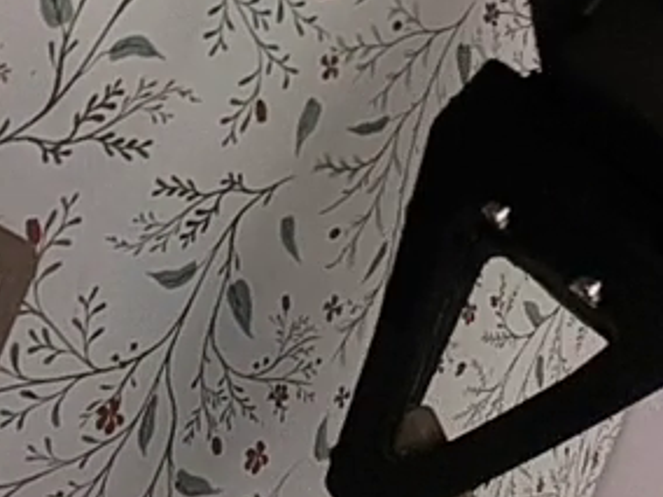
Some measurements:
Prompt: Please report the distance between the lens and the surface at (433, 218). Measure in millimetres. Just the number.
Response: 144

Prompt: How far does the camera sit from the surface at (498, 334)? Measure in millimetres. Just the number.
Response: 574

Prompt: Camera distance of the surface at (288, 358)? Measure in millimetres. Just the number.
Response: 425

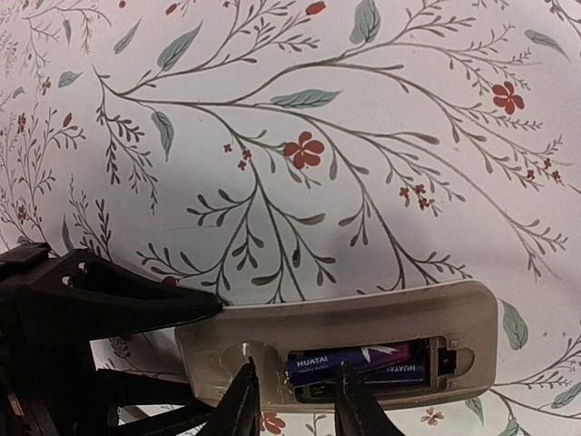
Prompt: Please report the distance between the lens and the surface at (480, 42). Measure in millimetres. Just the number.
Response: 99

Prompt: How far does the camera sit from the surface at (481, 87)? Measure in millimetres. Just the number.
Response: 101

Prompt: Camera distance of the surface at (351, 168)? Measure in millimetres. Just the number.
Response: 117

